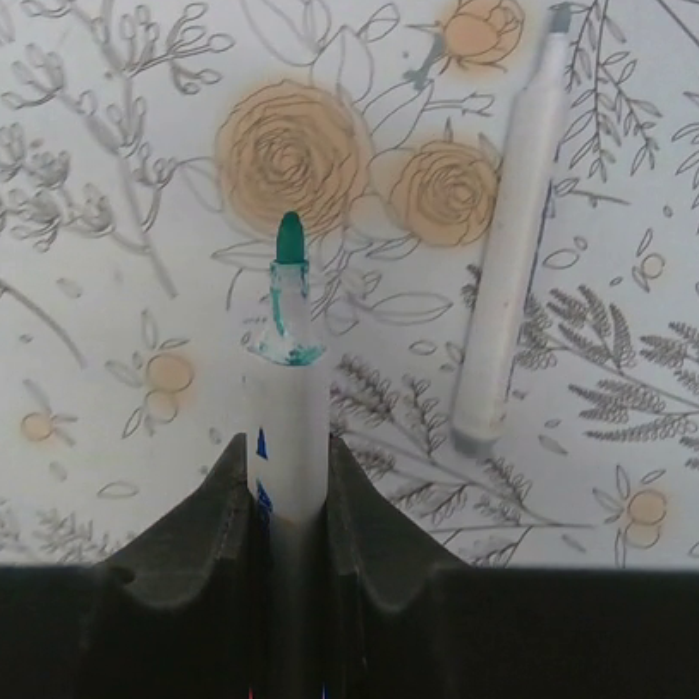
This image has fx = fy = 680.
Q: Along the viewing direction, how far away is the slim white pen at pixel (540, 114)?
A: Around 15.9 cm
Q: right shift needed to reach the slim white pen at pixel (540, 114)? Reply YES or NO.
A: YES
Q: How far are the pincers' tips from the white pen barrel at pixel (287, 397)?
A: Around 4.9 cm
